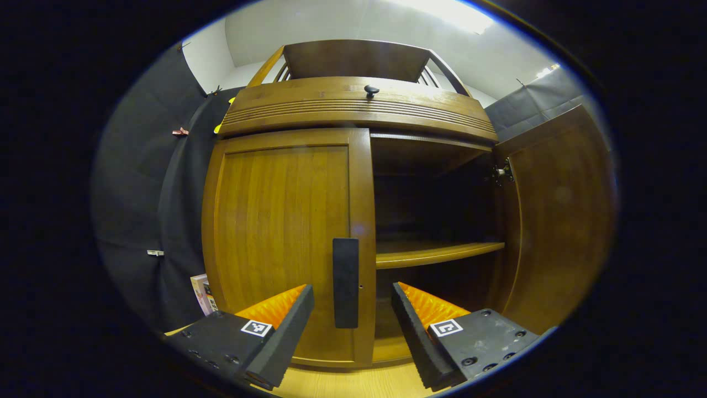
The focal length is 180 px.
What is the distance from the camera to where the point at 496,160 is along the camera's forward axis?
0.872 feet

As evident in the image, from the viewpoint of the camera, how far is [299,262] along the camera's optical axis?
0.219 meters

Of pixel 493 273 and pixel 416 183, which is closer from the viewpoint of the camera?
pixel 493 273

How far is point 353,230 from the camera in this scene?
22.6 cm

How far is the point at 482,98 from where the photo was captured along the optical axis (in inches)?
49.39

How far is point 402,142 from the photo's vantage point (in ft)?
0.938

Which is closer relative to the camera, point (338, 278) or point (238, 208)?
point (338, 278)

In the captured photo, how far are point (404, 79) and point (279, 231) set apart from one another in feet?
2.787

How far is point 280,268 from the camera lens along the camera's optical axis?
21.6 cm

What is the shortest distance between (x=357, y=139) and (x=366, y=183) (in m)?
0.079

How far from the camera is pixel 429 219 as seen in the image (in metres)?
0.566

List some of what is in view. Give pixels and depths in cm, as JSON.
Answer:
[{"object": "dark knob", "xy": [371, 89], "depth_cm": 24.4}, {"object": "wooden shelf", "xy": [436, 253], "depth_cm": 25.7}, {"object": "black handle", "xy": [346, 282], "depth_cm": 18.1}]

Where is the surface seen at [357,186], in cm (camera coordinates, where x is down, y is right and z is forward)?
(-2.4, 0.8, 23.7)

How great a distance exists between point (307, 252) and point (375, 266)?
93mm

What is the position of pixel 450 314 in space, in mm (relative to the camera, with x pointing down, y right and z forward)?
(80, 61, 75)

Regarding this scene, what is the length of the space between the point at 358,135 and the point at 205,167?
2.614ft

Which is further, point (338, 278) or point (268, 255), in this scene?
point (268, 255)

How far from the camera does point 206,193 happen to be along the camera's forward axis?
0.218m
